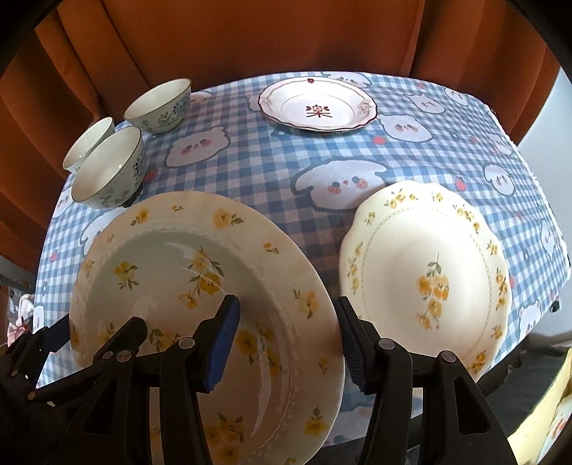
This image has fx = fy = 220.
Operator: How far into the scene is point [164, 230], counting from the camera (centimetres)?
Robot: Around 11.7 centimetres
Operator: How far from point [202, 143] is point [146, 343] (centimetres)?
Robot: Around 27.2 centimetres
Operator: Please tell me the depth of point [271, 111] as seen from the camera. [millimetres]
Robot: Around 261 millimetres
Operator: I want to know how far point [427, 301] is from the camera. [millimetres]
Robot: Around 174 millimetres
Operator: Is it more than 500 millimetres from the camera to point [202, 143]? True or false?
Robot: False
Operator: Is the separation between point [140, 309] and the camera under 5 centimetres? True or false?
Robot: False
